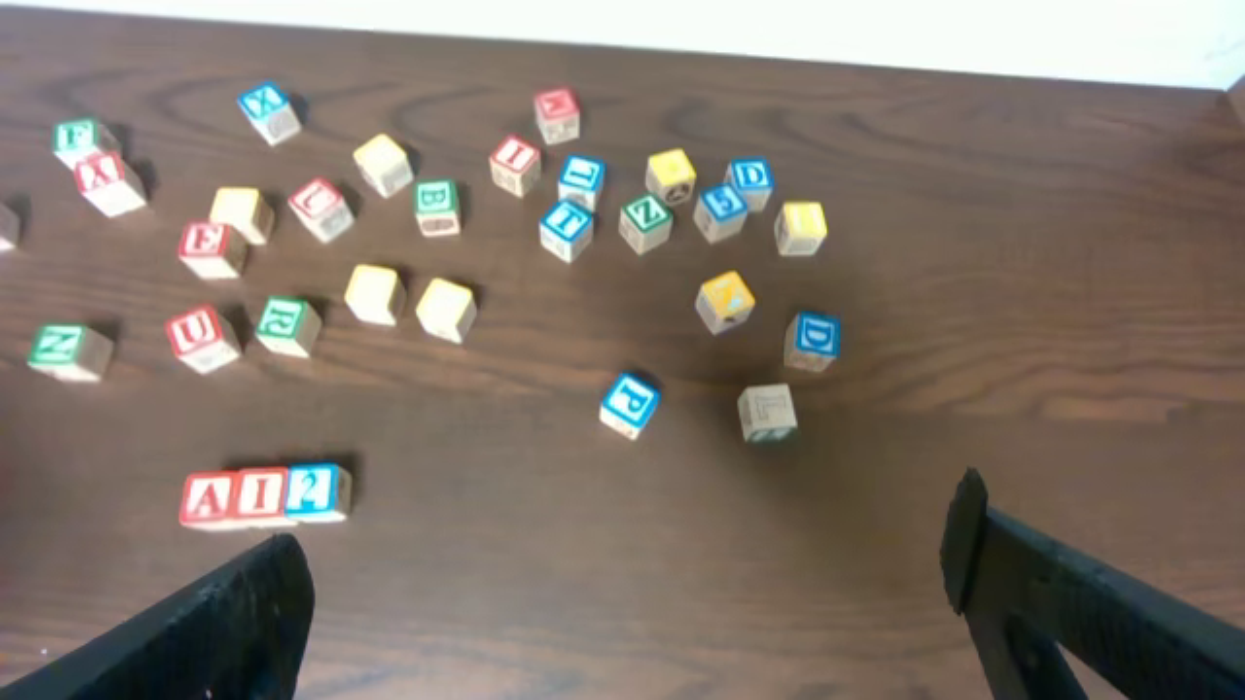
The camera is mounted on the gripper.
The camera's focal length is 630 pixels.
From the camera's view, a person staring at the green-printed cube at pixel 286,329 hears 'look at the yellow cube at pixel 672,174'. Which way do they turn, right or left?

right

If the image were rotated 180 degrees, which side of the yellow cube at pixel 672,174 would the green-printed cube at pixel 286,329 be on, right or left?

right

If a horizontal line swept down the image from its top edge, which would it touch first, the yellow cube at pixel 672,174 or the green-printed cube at pixel 286,329?

the yellow cube

